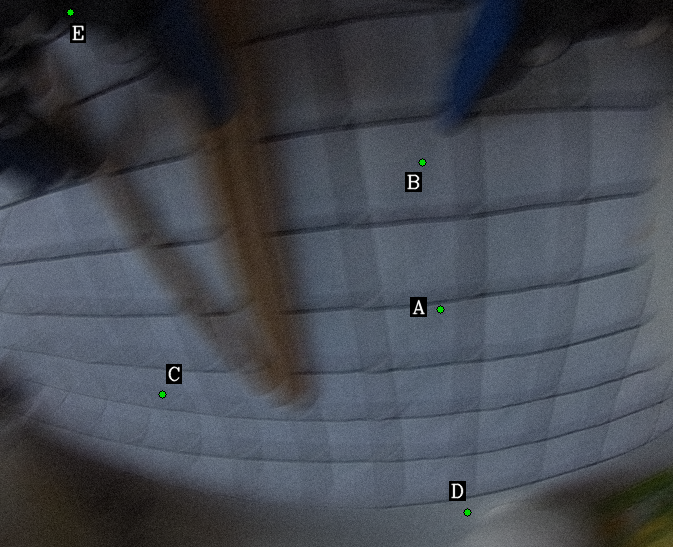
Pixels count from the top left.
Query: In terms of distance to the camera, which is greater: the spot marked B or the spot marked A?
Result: the spot marked A
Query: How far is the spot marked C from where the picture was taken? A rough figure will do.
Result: roughly 23cm
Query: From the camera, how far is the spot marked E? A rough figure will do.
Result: roughly 5cm
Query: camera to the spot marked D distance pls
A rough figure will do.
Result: roughly 28cm
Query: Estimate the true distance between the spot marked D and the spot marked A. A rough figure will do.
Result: roughly 24cm
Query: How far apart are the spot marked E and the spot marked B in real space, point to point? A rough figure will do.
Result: roughly 12cm
